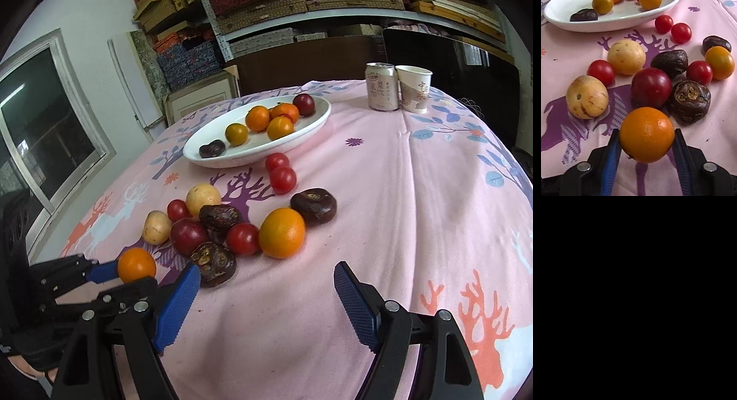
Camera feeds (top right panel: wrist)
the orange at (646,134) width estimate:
3 centimeters
